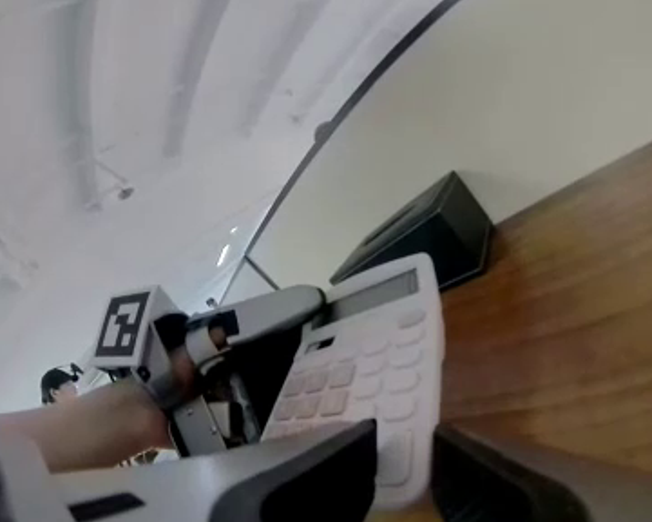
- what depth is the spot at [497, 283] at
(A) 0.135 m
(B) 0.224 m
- B
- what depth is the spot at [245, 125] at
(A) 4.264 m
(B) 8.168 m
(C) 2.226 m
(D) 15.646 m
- A
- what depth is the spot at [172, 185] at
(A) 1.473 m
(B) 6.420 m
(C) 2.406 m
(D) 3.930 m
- D
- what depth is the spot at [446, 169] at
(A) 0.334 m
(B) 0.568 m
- A
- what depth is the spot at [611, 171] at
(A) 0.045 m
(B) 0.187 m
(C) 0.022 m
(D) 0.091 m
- B
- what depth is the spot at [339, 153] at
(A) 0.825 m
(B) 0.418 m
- B
